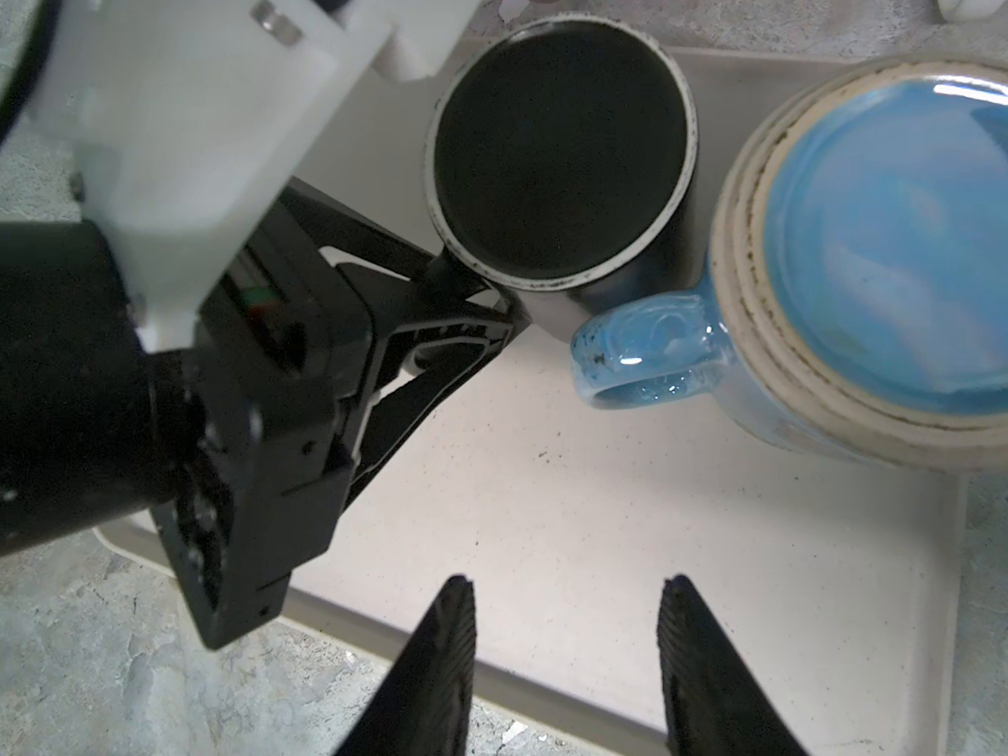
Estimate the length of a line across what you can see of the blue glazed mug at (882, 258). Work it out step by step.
Actual size: about 8.1 cm
Edge pixels: (854, 458), (911, 57)
Size in pixels = sqrt((911 - 854)^2 + (458 - 57)^2) = 405 px
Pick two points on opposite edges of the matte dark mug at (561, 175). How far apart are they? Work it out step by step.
Actual size: about 7.8 cm
Edge pixels: (439, 234), (695, 112)
Size in pixels = sqrt((695 - 439)^2 + (234 - 112)^2) = 284 px
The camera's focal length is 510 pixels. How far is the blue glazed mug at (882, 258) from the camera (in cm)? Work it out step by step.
Depth = focal length * actual size / size in pixels = 510 * 8.1 / 405 = 10.2 cm
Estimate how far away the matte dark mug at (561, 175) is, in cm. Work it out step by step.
Depth = focal length * actual size / size in pixels = 510 * 7.8 / 284 = 14.0 cm
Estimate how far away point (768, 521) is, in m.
0.20
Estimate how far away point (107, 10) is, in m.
0.07
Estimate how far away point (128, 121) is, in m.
0.08
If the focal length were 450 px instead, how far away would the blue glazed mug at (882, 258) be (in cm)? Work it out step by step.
Depth = focal length * actual size / size in pixels = 450 * 8.1 / 405 = 9.0 cm
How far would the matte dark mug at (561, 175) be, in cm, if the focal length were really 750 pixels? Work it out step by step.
Depth = focal length * actual size / size in pixels = 750 * 7.8 / 284 = 20.6 cm
